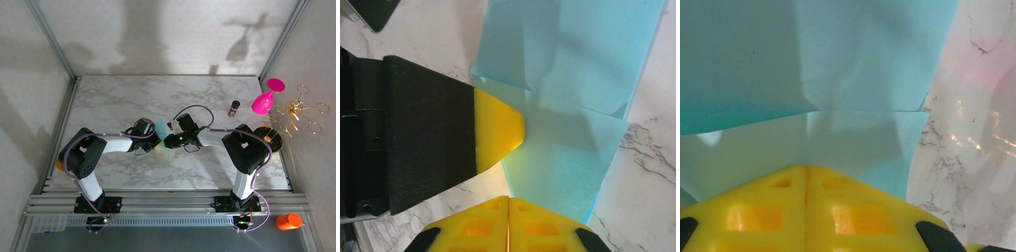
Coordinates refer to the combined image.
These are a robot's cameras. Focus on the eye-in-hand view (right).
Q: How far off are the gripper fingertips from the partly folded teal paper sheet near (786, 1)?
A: Distance is 2.1 inches.
